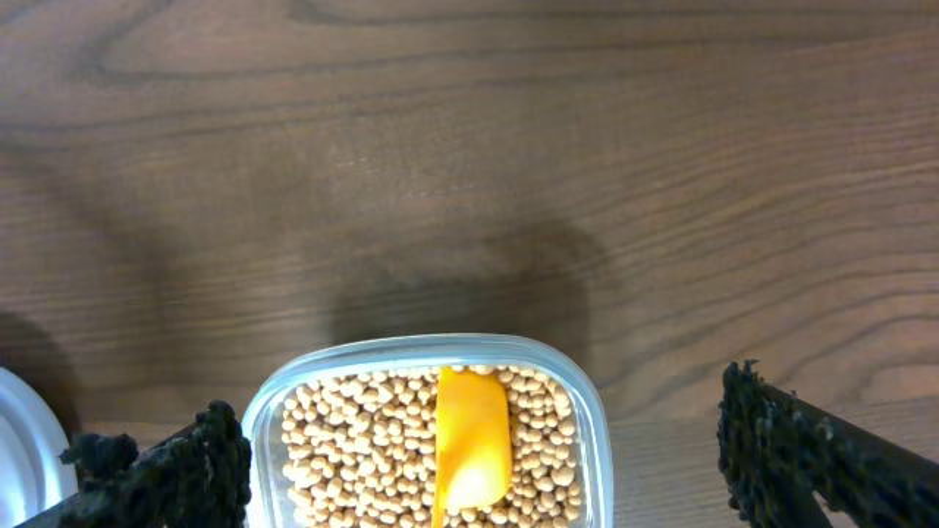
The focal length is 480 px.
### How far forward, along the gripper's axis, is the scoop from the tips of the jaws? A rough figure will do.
about 8 cm

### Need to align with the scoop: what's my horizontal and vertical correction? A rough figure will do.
0 cm right, 9 cm down

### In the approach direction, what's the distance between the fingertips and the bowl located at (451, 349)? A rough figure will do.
about 10 cm

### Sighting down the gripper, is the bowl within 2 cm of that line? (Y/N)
N

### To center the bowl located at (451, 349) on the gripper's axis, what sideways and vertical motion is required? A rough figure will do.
1 cm left, 5 cm down

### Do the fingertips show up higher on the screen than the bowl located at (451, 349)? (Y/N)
N

